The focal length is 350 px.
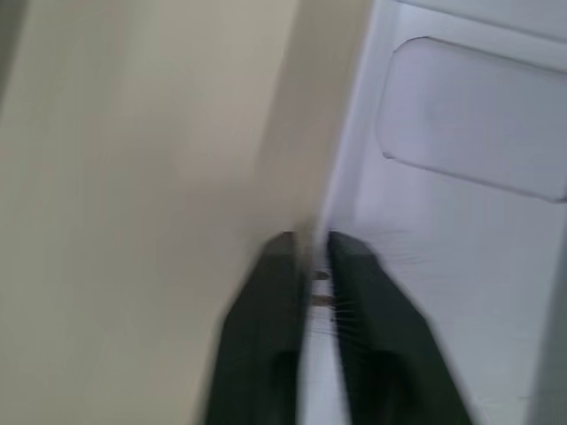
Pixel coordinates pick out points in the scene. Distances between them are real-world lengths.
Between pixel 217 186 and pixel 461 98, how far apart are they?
0.079 m

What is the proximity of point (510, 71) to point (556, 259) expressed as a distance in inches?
2.34

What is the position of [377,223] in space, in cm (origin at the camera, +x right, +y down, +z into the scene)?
(3.0, 0.3, 10.5)

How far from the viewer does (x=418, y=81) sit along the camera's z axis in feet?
0.337

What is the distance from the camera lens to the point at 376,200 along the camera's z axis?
10.6 cm

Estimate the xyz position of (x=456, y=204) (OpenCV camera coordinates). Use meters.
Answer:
(0.055, -0.003, 0.108)

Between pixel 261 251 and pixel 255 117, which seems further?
pixel 255 117

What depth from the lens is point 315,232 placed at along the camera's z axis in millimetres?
99

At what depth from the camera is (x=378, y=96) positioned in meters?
0.103

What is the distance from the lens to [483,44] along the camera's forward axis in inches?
4.14

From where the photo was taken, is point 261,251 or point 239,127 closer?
point 261,251

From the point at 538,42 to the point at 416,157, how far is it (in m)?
0.051

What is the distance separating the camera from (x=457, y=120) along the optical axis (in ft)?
0.353

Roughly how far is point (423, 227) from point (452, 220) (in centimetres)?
1.0

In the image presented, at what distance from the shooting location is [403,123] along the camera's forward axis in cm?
10.5

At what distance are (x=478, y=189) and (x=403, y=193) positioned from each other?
0.025 metres

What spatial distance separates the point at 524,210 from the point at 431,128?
38mm

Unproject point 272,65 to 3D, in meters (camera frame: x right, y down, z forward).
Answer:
(-0.002, -0.047, 0.111)

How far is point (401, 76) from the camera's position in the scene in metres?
0.102

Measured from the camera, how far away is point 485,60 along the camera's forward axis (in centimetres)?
10.5
